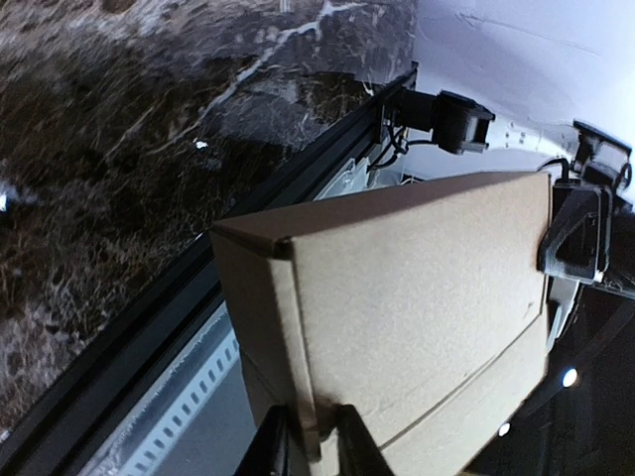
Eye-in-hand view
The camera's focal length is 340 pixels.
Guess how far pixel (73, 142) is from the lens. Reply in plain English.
Looking through the camera, pixel (73, 142) is about 9.7 centimetres away.
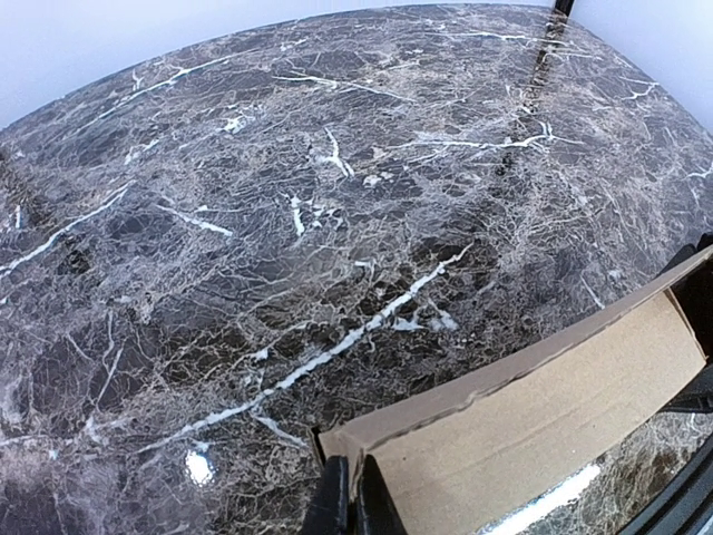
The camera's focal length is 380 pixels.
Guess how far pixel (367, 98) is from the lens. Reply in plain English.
Looking through the camera, pixel (367, 98) is about 38.0 centimetres away.
